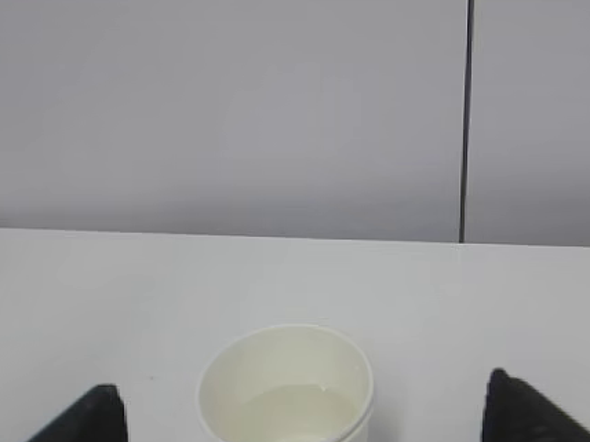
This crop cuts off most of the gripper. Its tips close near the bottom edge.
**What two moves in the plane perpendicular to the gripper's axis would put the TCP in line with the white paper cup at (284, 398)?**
Left: 0.006 m; down: 0.104 m.

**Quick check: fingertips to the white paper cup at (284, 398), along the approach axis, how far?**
Approximately 0.160 m.

